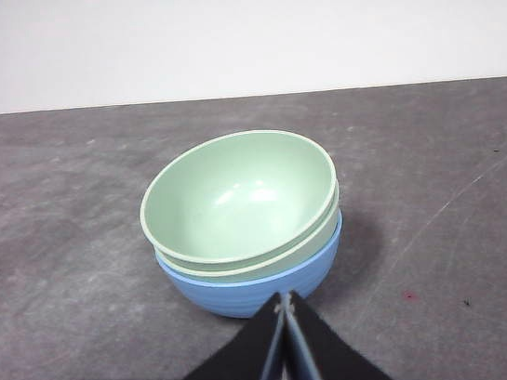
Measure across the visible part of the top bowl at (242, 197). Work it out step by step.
True span ≈ 12.8 cm
Endpoints: (145, 233), (333, 165)
Apparent span = sqrt((333 - 145)^2 + (233 - 165)^2) = 200 px
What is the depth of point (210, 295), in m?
0.259
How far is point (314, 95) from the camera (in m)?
0.720
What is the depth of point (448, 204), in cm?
38.8
